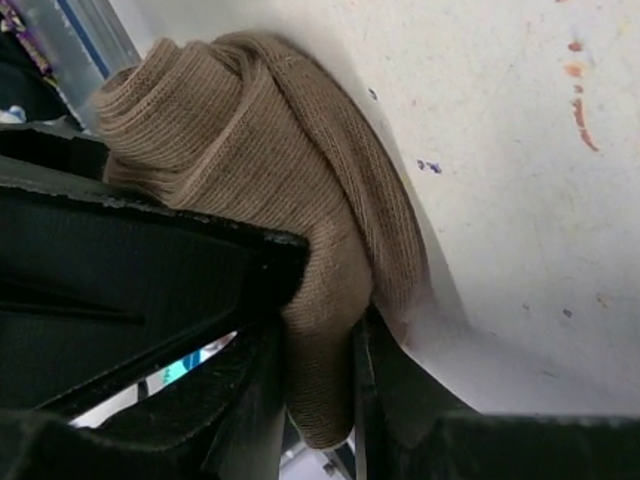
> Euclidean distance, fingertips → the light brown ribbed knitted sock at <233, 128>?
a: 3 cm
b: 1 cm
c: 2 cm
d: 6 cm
d: 6 cm
